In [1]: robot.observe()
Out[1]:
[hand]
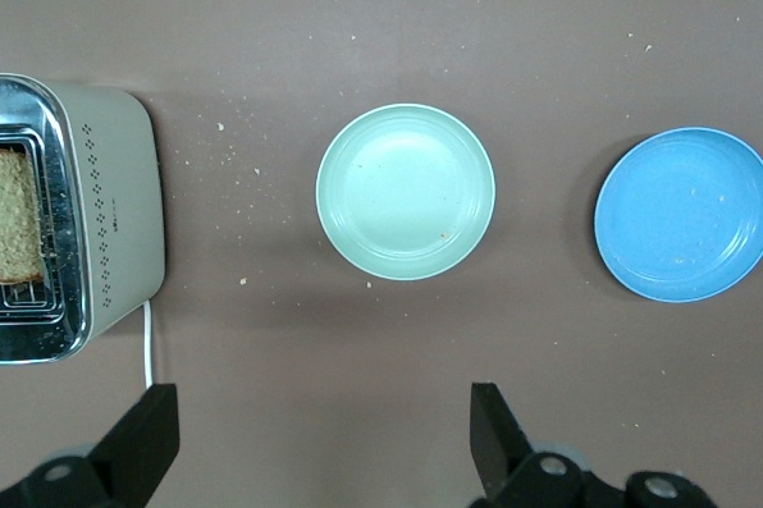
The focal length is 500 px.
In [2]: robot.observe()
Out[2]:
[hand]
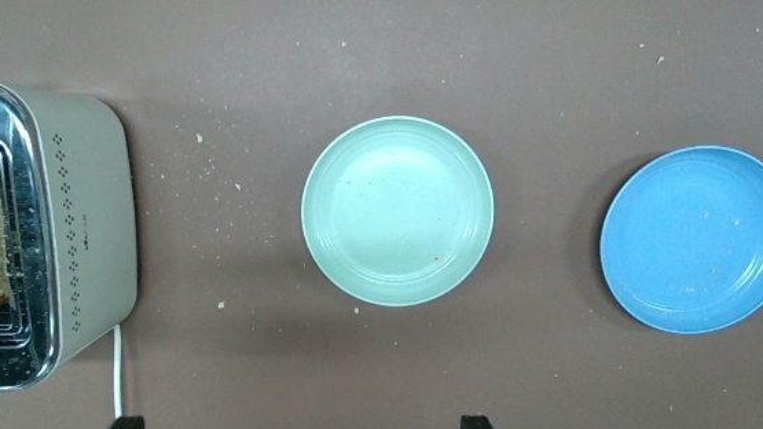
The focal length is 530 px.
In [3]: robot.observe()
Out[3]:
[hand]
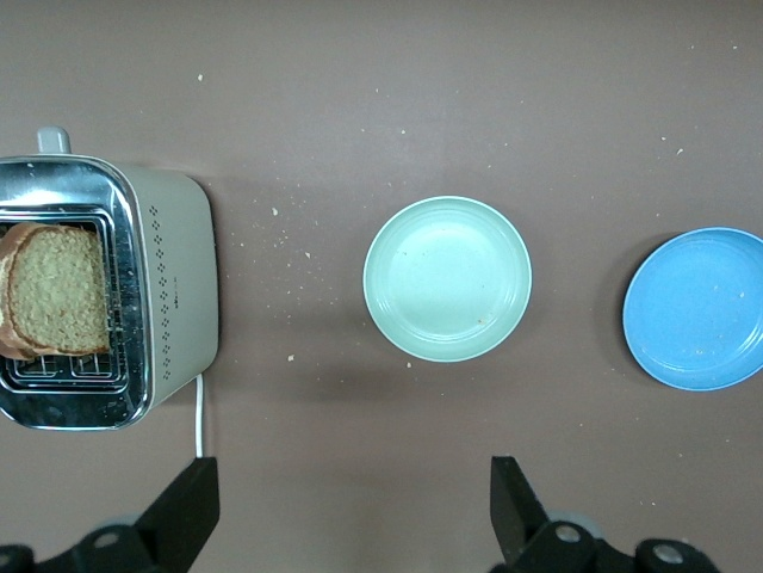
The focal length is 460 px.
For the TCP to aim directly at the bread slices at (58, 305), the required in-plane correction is 25.6 cm to the left and 3.3 cm up.
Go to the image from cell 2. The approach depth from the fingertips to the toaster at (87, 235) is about 30.5 cm.
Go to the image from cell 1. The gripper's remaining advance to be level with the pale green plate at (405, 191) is 41.0 cm.
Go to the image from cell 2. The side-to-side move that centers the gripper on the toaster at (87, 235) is 21.1 cm to the left.
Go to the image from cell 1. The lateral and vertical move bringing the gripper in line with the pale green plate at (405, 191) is 6.4 cm to the right and 4.4 cm up.
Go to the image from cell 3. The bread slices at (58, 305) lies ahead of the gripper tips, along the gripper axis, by 21.2 cm.
